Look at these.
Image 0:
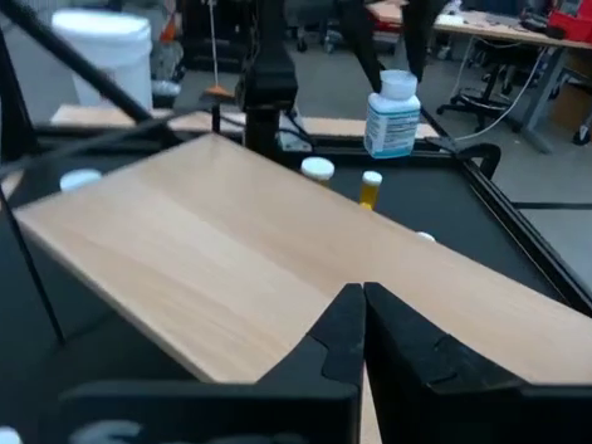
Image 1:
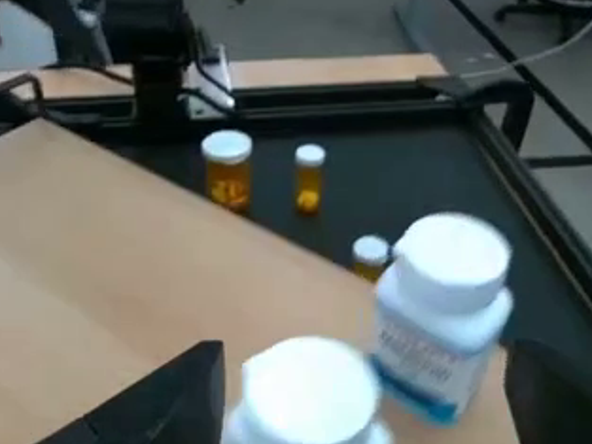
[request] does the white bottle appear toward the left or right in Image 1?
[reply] right
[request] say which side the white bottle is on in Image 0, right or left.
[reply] right
